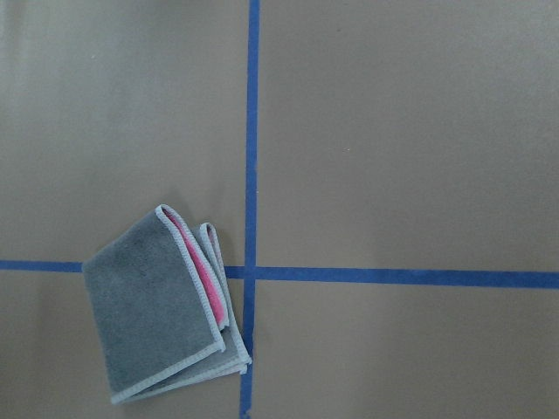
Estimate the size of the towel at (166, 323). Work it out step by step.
Physical size ≈ 13.9 cm
Edges: (140, 220), (182, 385)
Size in pixels = √((182 - 140)² + (385 - 220)²) = 170 px
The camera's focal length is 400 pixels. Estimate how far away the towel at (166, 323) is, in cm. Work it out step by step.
Distance from the camera = focal length × physical size / size in pixels = 400 × 13.9 / 170 = 32.7 cm
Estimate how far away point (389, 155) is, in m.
0.290
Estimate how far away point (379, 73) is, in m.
0.300
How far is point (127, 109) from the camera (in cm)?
39.4
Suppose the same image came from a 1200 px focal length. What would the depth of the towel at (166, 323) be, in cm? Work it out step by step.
Distance from the camera = focal length × physical size / size in pixels = 1200 × 13.9 / 170 = 98.1 cm
